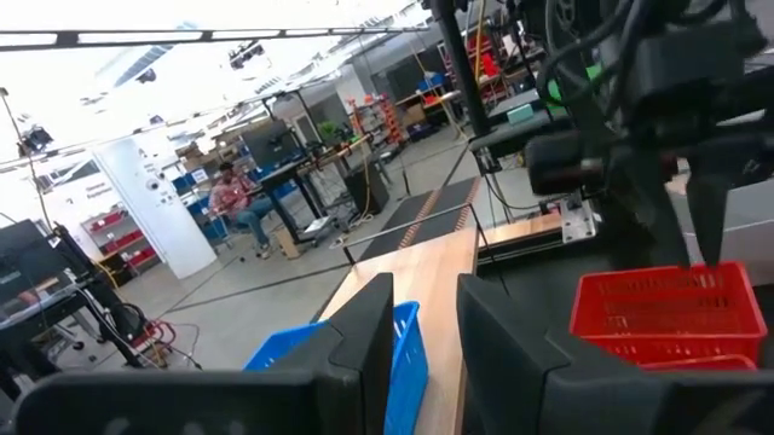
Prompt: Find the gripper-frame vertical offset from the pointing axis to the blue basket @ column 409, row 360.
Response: down 13.0 cm

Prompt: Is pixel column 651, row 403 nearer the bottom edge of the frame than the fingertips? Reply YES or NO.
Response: YES

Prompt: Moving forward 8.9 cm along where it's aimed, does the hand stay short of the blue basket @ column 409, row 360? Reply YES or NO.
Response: YES

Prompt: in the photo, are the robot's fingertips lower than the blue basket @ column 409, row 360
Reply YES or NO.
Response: NO

